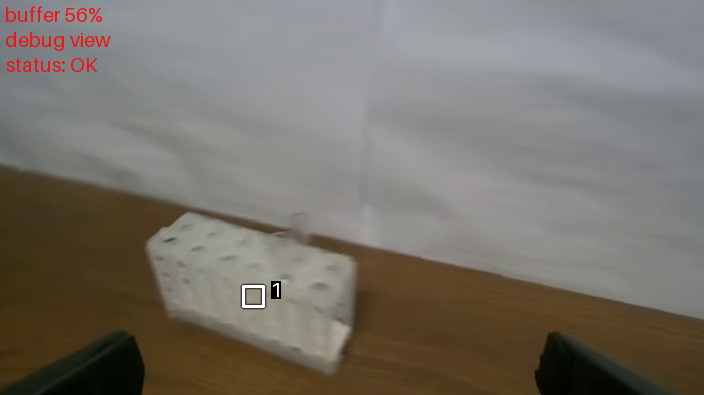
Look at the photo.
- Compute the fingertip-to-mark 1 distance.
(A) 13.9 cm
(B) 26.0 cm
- B
